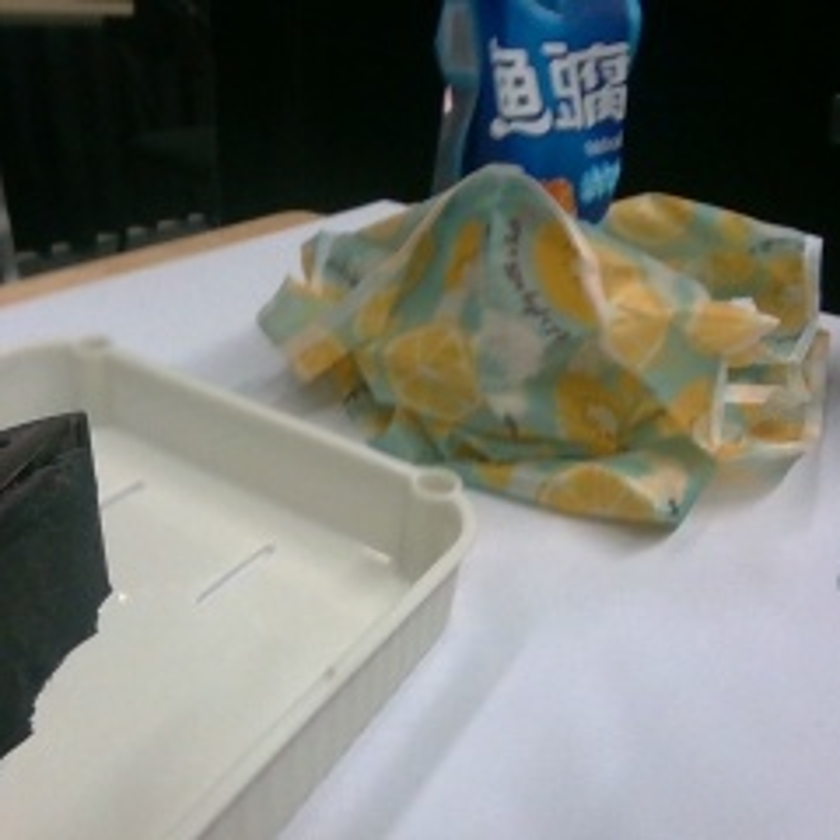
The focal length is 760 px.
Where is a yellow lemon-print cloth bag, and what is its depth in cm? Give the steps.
Pixel: (554, 355)
Opposite edges: (517, 496), (569, 213)
Span in the image = √((569 − 517)² + (496 − 213)²) = 288 px
Real span ≈ 10.7 cm
Depth = focal length × real span ÷ span in the image = 760 × 10.7 ÷ 288 = 28.2 cm
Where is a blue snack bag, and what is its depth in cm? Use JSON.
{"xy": [533, 54], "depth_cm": 31.6}
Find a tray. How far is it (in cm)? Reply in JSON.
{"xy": [285, 540], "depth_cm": 26.4}
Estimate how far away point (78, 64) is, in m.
2.19
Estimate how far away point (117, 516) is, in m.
0.27
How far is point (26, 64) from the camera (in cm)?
208.3
